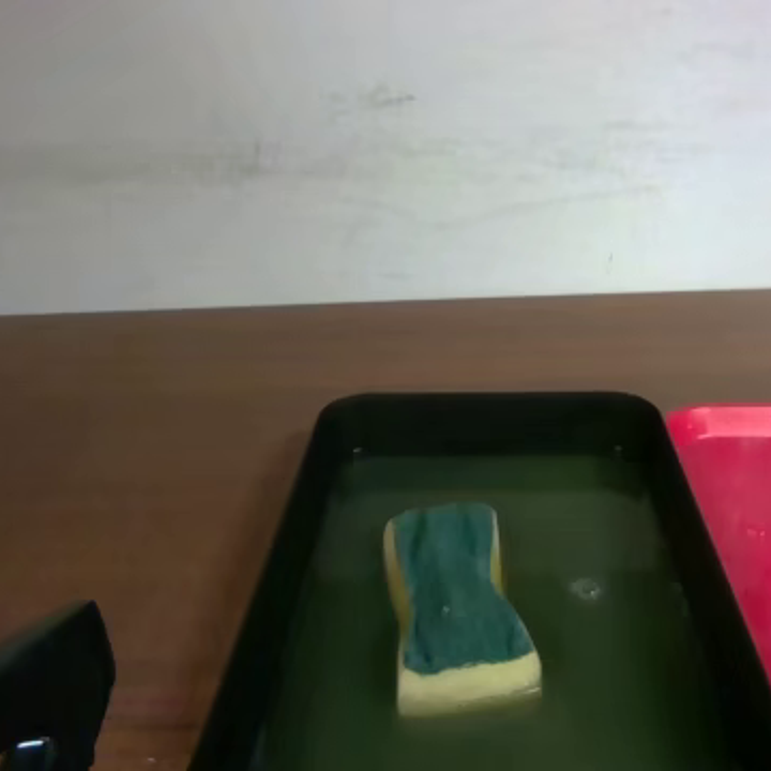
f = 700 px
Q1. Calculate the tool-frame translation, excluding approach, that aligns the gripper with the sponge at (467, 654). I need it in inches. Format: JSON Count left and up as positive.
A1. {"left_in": 0, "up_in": -5}

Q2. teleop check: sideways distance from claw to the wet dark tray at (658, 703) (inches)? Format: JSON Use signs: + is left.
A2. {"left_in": -3}

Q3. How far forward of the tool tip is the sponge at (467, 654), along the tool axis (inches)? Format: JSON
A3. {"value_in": 5}

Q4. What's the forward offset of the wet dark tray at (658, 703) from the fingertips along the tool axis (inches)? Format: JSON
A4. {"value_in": 5}

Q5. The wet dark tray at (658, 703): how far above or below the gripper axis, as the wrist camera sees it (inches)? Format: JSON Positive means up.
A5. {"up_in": -6}

